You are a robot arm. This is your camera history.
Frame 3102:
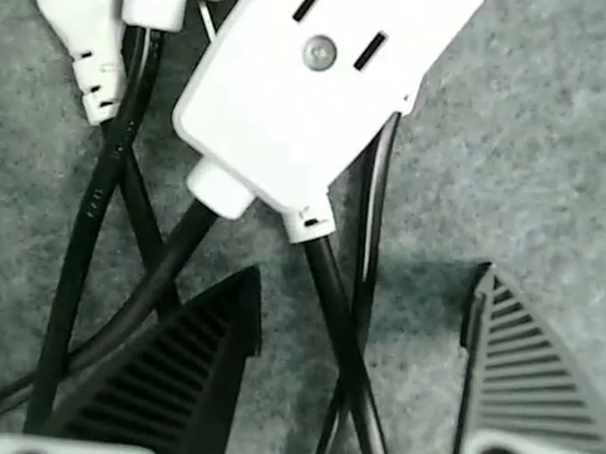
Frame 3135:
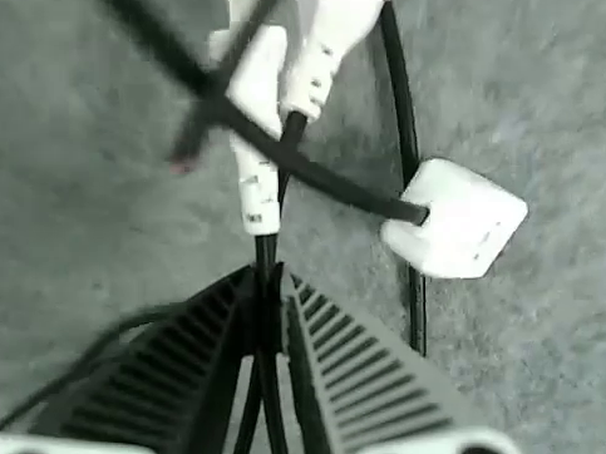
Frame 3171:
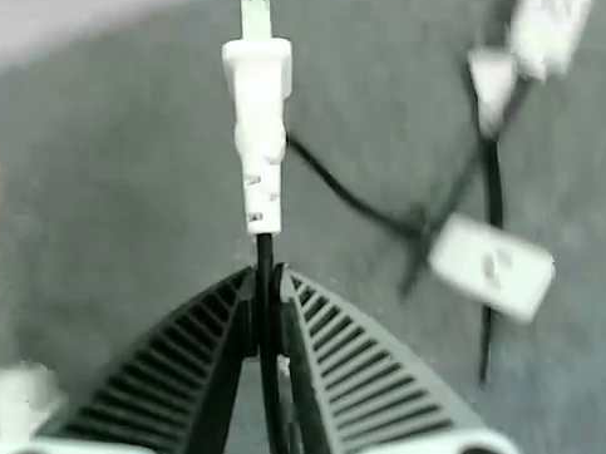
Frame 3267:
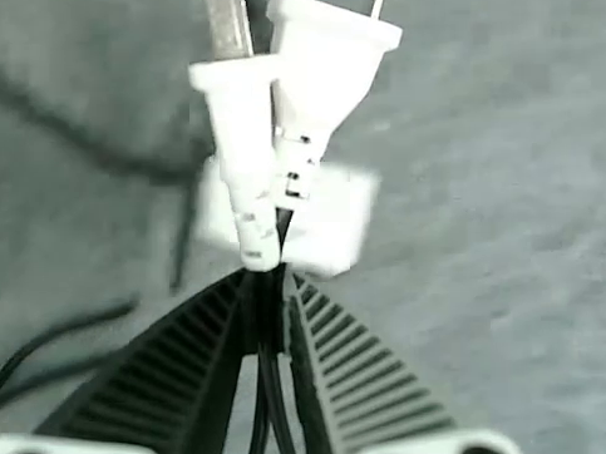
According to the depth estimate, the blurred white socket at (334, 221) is 0.169 metres from the camera.
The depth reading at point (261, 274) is 0.128 metres.
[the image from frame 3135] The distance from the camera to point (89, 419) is 0.084 metres.
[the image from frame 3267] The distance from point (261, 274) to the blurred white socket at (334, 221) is 0.047 metres.
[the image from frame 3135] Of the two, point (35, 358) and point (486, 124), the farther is point (35, 358).
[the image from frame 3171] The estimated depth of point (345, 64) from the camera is 0.337 metres.
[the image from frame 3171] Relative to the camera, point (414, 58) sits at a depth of 0.323 metres.
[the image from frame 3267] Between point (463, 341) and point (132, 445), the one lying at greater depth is point (463, 341).
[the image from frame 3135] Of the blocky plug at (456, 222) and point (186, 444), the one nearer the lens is point (186, 444).
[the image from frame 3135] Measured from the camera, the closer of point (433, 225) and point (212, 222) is point (433, 225).
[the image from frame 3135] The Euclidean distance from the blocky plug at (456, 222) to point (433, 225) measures 0.006 metres.
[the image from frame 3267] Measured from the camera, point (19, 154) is 0.204 metres away.
